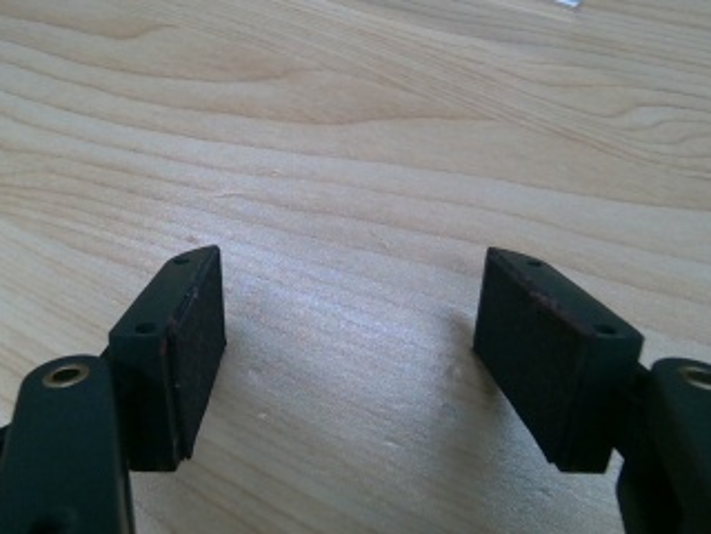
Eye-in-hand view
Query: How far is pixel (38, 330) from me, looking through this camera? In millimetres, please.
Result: 102
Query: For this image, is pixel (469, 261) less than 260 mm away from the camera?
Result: yes
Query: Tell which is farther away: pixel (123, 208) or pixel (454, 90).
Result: pixel (454, 90)
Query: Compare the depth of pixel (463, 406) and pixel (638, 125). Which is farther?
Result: pixel (638, 125)
